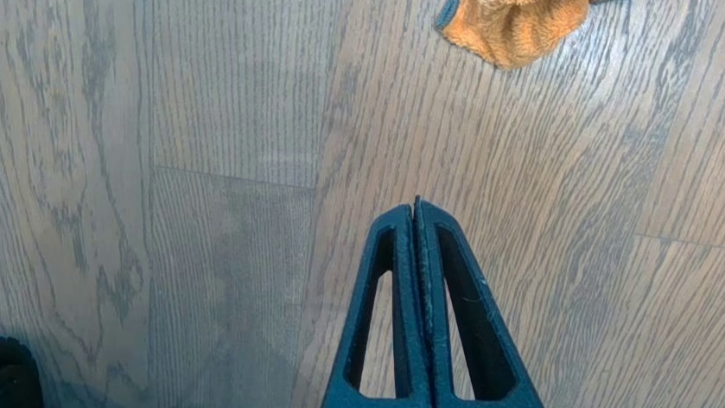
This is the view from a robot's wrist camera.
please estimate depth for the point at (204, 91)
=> About 41.5 centimeters from the camera.
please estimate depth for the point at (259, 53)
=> About 40.6 centimeters from the camera.
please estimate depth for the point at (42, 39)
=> About 40.7 centimeters from the camera.
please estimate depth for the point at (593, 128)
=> About 41.0 centimeters from the camera.
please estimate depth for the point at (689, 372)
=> About 46.2 centimeters from the camera.
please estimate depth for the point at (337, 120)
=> About 41.8 centimeters from the camera.
